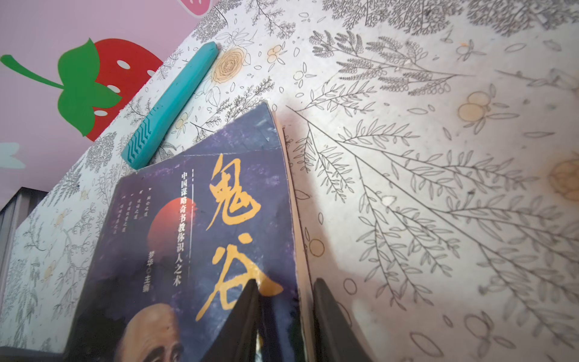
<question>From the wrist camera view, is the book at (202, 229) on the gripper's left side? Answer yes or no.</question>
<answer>yes</answer>
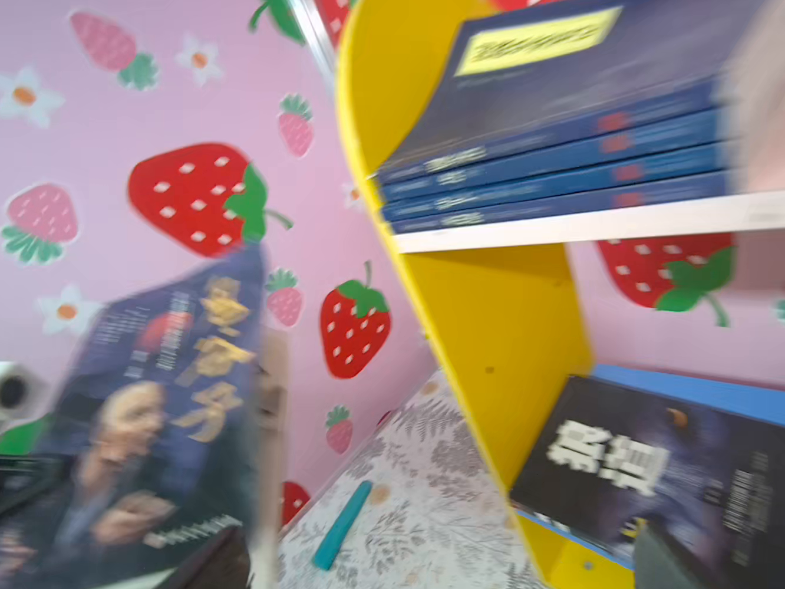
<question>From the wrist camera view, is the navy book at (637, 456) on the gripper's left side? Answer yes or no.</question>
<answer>no</answer>
